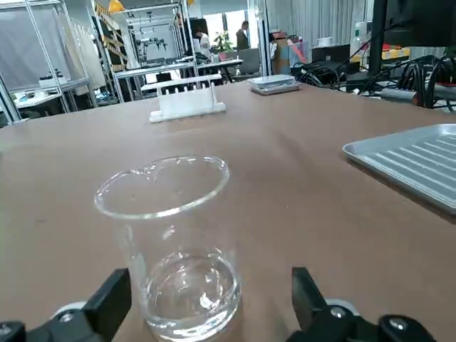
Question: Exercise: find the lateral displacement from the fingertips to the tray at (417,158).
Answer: Right 248mm

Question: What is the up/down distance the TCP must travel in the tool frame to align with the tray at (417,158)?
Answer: Up 49mm

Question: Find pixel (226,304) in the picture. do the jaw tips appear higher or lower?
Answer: Higher

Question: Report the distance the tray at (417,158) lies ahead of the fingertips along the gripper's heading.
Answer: About 201mm

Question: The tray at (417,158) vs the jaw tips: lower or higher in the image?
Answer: Higher

